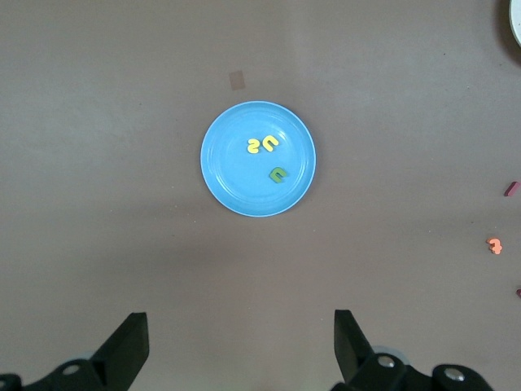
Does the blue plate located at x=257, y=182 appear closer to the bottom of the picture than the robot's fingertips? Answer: no
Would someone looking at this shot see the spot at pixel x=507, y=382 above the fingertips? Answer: no
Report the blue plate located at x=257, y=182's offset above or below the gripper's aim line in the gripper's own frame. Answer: up: 5.6 cm
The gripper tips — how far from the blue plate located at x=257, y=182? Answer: 40.9 cm
